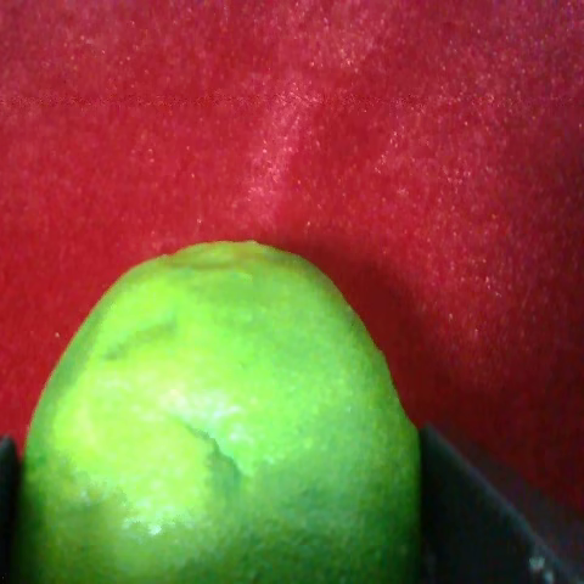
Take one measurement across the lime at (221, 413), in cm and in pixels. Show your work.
Actual span ~ 5.4 cm
Edge pixels: (34, 413), (404, 413)
Apparent span = 404 - 34 = 370 px
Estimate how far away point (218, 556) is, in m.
0.087
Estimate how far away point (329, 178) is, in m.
0.165
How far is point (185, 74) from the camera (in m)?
0.179
